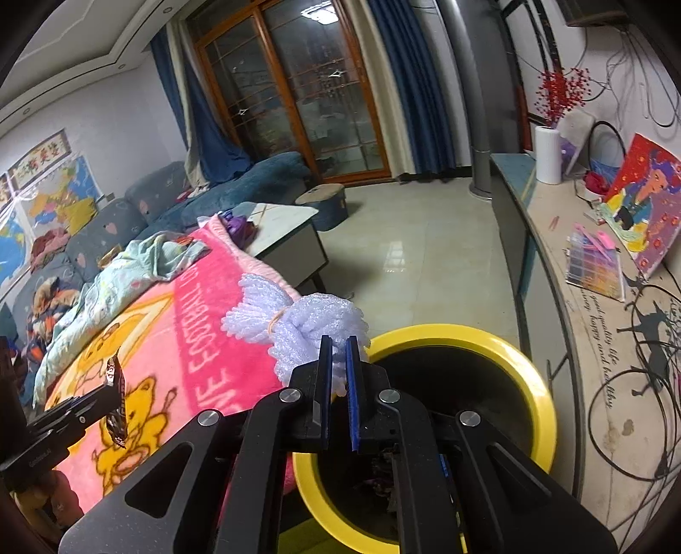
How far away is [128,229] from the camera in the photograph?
2.041 metres

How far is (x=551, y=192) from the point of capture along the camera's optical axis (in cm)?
59.5

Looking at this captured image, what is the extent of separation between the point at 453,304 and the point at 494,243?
0.495m

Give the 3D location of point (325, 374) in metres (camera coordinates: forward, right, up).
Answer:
(0.092, -0.005, -0.035)

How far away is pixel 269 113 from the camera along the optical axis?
2.221 m

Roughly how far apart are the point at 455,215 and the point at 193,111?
267.3 cm

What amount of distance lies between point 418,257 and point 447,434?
4.180 feet

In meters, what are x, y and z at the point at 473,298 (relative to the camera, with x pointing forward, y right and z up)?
(0.964, 0.550, -0.073)

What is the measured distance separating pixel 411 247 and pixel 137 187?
2929 millimetres

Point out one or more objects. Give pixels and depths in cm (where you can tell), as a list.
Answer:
- low cabinet (549, 273): 41.6 cm
- small table (290, 230): 92.7 cm
- painting (643, 205)
- yellow bin (541, 409): 17.7 cm
- wrapper (116, 425)
- lilac foam net (298, 328)

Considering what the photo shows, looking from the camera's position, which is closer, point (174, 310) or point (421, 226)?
point (174, 310)

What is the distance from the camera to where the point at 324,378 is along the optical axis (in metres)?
0.090

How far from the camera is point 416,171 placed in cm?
186.2

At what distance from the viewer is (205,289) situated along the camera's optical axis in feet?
1.510

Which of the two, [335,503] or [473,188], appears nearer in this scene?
[335,503]

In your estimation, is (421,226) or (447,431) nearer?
(447,431)

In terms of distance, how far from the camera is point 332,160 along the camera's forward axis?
8.060ft

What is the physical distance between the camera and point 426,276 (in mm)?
1147
